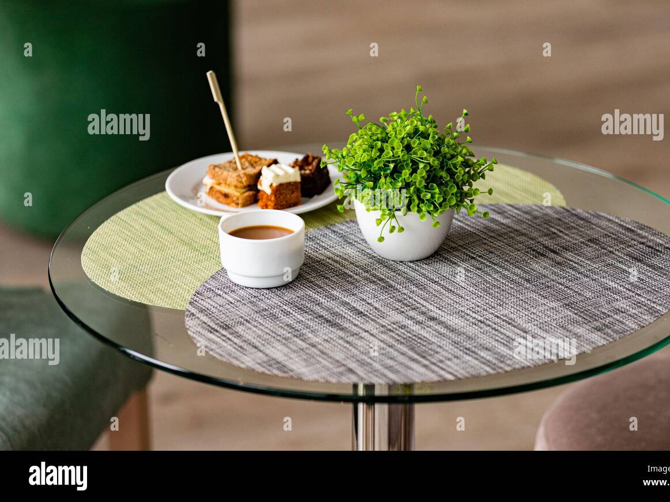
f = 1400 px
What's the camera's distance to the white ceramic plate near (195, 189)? Its depth is about 1.44 metres.
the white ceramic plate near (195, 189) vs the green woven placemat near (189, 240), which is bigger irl It's the green woven placemat.
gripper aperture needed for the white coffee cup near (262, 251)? Close to 0.07 metres.
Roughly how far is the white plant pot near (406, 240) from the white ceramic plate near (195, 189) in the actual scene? Looks like 0.28 metres.
